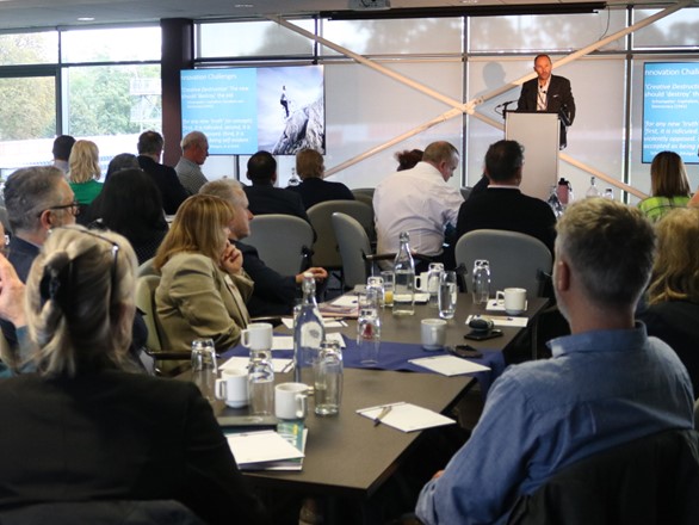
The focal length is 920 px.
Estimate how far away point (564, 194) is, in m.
7.42
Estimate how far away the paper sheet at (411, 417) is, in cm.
245.7
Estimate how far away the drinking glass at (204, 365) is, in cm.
257.6
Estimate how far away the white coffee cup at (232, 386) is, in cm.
253.1
